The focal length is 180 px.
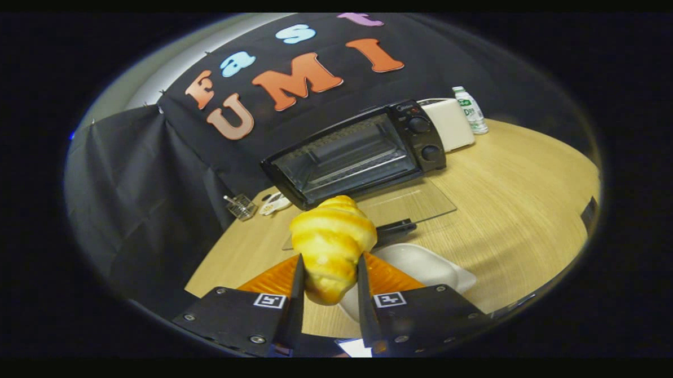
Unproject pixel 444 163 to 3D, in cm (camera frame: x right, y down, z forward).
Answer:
(21.6, -5.8, 31.4)

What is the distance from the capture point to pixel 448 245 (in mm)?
184

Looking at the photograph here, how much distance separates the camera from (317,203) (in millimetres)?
430

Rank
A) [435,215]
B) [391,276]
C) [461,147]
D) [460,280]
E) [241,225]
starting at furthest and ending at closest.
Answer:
[241,225]
[461,147]
[435,215]
[460,280]
[391,276]

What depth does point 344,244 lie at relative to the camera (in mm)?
126

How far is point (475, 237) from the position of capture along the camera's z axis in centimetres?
16.7

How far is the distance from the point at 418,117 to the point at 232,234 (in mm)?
785

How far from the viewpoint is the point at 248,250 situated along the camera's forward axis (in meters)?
0.457

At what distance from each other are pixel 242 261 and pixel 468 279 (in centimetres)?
50.9

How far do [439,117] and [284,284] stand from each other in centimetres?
42.5

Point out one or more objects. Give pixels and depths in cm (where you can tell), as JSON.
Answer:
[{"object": "golden croissant", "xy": [331, 243], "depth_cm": 12.6}, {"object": "wooden table", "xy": [519, 208]}, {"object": "black toaster oven", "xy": [355, 151]}, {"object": "small bottle", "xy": [471, 110]}, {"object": "small wire holder", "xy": [241, 206]}, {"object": "white appliance", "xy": [451, 123], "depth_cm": 32.6}]

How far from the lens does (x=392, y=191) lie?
35.8cm

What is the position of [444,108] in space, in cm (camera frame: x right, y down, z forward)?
(24.1, -20.4, 30.8)

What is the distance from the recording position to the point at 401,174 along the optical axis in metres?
0.345

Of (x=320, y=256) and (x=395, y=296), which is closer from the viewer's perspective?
(x=395, y=296)

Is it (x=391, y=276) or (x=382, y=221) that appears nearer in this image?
(x=391, y=276)

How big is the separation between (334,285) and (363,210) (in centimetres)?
26.2

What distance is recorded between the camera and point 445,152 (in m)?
0.373
